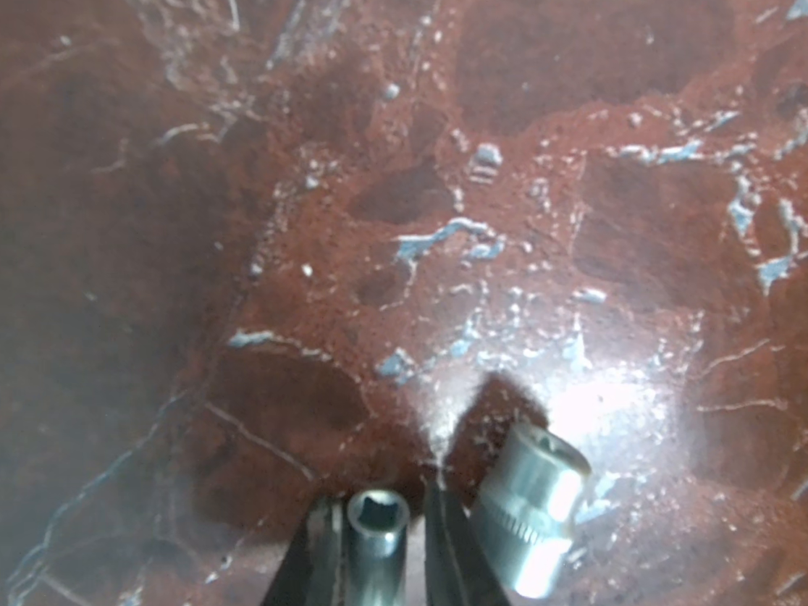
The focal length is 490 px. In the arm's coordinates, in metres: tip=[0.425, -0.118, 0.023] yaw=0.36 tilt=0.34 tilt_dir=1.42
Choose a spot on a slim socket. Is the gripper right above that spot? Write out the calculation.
Slim socket: at (373, 557)
Where the gripper would land: (382, 512)
Error right in the image ≈ -0.002 m
Error up in the image ≈ -0.003 m
Image right, in the arm's axes = (cos(yaw), sin(yaw)) = (cos(0.36), sin(0.36)) = (0.936, 0.352)
Image up, in the arm's axes = (-sin(yaw), cos(yaw)) = (-0.352, 0.936)
Move = error right × image right + error up × image up = -0.002 × (0.936, 0.352) + (-0.003) × (-0.352, 0.936) = (-0.001, -0.004) m
New position = tip + move = (0.425, -0.118) + (-0.001, -0.004) = (0.424, -0.122) m
Distance to move = √((-0.001)² + (-0.004)²) = 0.004 m
Lined up (within 0.02 m)? 0.004 < 0.02, so yes
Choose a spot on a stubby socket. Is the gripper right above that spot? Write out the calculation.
Stubby socket: at (531, 518)
Where the gripper would land: (382, 512)
Error right in the image ≈ 0.026 m
Error up in the image ≈ 0.003 m
Image right, in the arm's axes = (cos(yaw), sin(yaw)) = (cos(0.36), sin(0.36)) = (0.936, 0.352)
Image up, in the arm's axes = (-sin(yaw), cos(yaw)) = (-0.352, 0.936)
Move = error right × image right + error up × image up = 0.026 × (0.936, 0.352) + 0.003 × (-0.352, 0.936) = (0.023, 0.012) m
New position = tip + move = (0.425, -0.118) + (0.023, 0.012) = (0.448, -0.106) m
Distance to move = √(0.023² + 0.012²) = 0.026 m
Lined up (within 0.02 m)? 0.026 ≥ 0.02, so no
